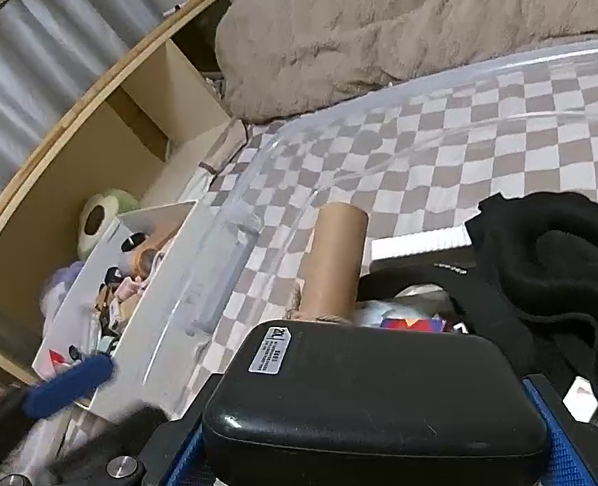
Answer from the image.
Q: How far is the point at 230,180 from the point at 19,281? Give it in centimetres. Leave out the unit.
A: 53.2
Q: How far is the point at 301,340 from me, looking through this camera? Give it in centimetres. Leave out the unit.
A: 11.4
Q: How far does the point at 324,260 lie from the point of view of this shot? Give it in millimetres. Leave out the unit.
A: 328
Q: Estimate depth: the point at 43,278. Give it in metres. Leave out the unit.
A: 0.842
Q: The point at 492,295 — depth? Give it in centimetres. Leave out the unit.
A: 23.8
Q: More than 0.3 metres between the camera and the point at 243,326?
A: yes
